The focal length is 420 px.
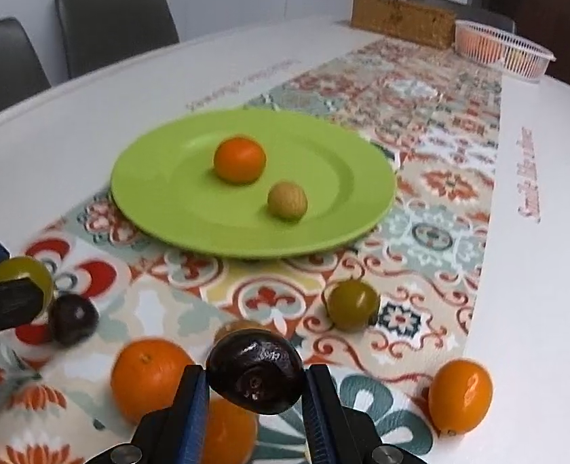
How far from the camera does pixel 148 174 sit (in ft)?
1.042

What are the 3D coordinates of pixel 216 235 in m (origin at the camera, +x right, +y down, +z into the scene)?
(-0.043, 0.002, 0.258)

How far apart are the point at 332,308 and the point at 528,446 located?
13.3cm

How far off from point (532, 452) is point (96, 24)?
1.221 metres

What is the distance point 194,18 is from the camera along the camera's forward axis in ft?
4.584

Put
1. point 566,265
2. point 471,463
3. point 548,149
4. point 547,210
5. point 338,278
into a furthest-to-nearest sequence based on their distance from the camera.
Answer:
point 548,149 → point 547,210 → point 566,265 → point 338,278 → point 471,463

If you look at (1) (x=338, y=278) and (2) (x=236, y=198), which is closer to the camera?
(1) (x=338, y=278)

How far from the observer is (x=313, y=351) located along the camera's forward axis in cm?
21.2

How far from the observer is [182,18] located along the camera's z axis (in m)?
1.341

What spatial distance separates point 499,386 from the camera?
0.199m

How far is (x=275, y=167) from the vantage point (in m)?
0.348

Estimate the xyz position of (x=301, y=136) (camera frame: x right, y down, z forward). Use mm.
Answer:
(16, -88, 384)

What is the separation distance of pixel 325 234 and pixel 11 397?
0.205 meters

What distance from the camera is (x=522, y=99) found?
66.3 centimetres

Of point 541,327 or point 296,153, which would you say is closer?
point 541,327

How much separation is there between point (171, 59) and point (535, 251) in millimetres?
606

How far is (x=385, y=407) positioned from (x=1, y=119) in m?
0.545

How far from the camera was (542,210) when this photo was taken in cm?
35.3

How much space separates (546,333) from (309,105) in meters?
0.364

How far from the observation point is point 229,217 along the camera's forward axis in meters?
0.290

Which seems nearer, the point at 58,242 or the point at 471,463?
the point at 471,463

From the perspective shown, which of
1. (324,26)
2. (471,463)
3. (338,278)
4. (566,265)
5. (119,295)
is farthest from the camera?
(324,26)

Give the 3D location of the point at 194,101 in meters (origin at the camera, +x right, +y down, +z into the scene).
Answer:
(-0.108, -0.160, 0.484)
